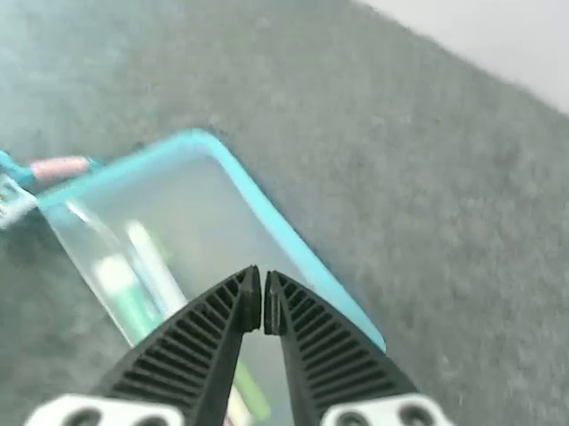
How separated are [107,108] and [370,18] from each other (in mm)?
268

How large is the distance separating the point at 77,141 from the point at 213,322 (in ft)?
0.783

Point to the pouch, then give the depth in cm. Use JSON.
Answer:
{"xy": [191, 199], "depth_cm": 29.1}

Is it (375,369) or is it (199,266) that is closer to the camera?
(375,369)

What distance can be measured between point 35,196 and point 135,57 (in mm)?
139

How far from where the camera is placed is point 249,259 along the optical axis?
0.279 metres

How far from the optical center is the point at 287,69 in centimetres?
36.1

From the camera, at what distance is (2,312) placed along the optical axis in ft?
0.785

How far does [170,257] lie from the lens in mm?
270

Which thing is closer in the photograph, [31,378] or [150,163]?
[31,378]

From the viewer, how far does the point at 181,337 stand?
99 mm

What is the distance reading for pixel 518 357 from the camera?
287 millimetres

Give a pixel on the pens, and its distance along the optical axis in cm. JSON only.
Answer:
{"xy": [154, 264], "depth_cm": 26.6}

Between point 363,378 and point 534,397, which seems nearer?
point 363,378

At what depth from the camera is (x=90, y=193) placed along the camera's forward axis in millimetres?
279

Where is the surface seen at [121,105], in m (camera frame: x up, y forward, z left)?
(0.082, 0.314, 0.124)

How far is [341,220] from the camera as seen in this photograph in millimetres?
306

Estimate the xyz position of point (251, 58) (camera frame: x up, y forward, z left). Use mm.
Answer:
(136, 358, 29)

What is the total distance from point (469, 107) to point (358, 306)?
0.230 m
